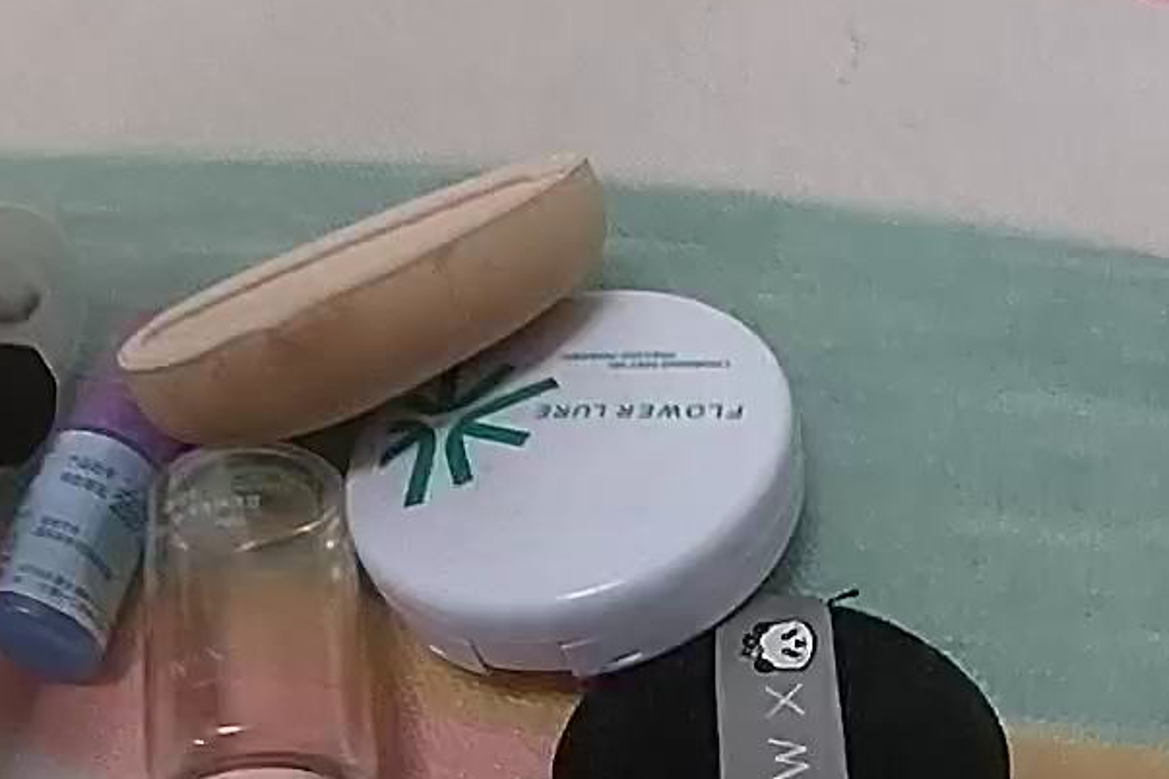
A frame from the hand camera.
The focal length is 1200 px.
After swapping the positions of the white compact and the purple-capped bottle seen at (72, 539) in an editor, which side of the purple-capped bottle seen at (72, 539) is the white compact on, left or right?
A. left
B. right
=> A
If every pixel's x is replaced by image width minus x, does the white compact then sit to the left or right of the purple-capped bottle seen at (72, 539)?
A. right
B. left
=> B
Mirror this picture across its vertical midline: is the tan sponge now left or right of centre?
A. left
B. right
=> B
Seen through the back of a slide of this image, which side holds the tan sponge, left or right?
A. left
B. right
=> B
